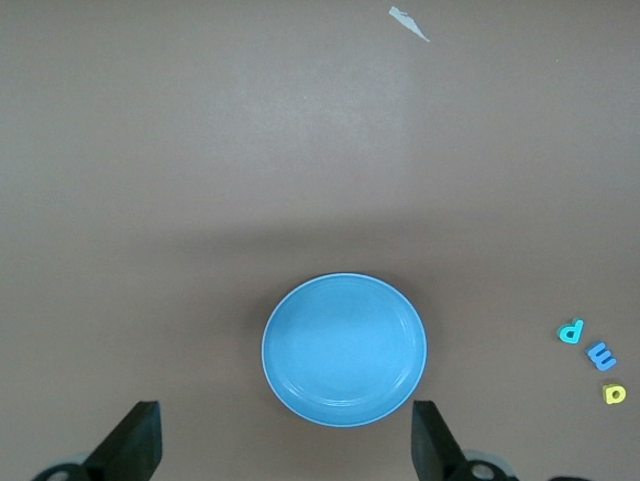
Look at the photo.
Q: distance from camera to pixel 68,253? (in inches) Digits only.
A: 19.8
Q: How far off is pixel 518,253 from whoever took this picture? (in inches) Digits only.
A: 20.3
Q: How far does pixel 307,310 lie from the point of view of this shot? (in inches) Digits only.
A: 20.3
Q: How far does pixel 230,219 lie from the point of view of this shot? (in inches) Digits only.
A: 19.7
Q: How far does the camera sit from pixel 279,342? (in inches) Digits only.
A: 20.4
Q: Distance from pixel 230,219 to pixel 368,172? (in inches) Digits only.
A: 6.7
Q: In the actual world, pixel 279,342 is how far from pixel 449,253? (in inches) Digits only.
A: 9.1
